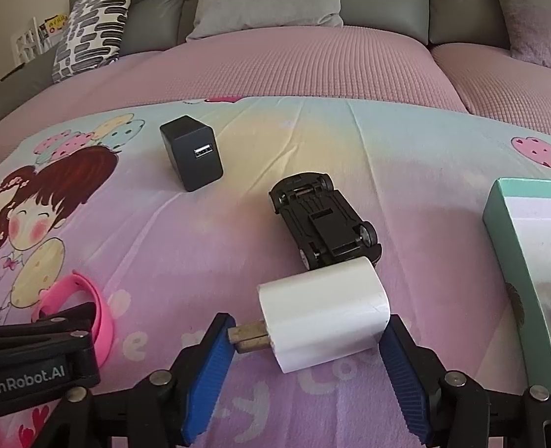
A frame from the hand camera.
Question: what depth is the surface at (340, 355) at
Answer: about 4.2 in

Question: Quick sanity check: the surface at (528, 47) more than 10 in out from the camera?
Answer: yes

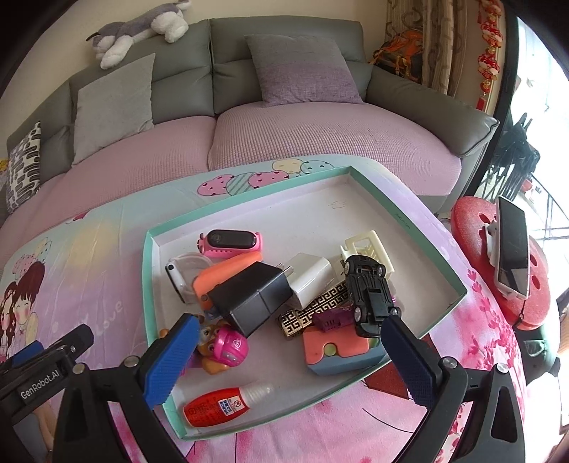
Question: what depth is the surface at (475, 246) at
Answer: about 9.9 in

Question: Quick sanity check: the surface at (413, 363) more than 2 in out from the camera?
Answer: yes

